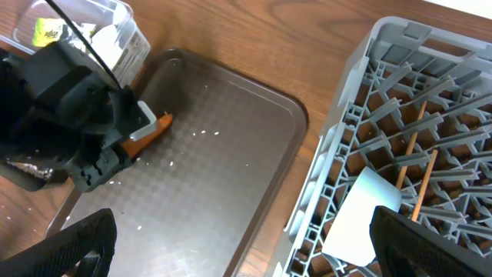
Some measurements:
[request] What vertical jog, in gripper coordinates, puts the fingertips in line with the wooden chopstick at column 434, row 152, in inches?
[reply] down 3.8 in
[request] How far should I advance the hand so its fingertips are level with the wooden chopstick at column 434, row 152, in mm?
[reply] 243 mm
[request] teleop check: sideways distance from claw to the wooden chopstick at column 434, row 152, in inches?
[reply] right 10.7 in
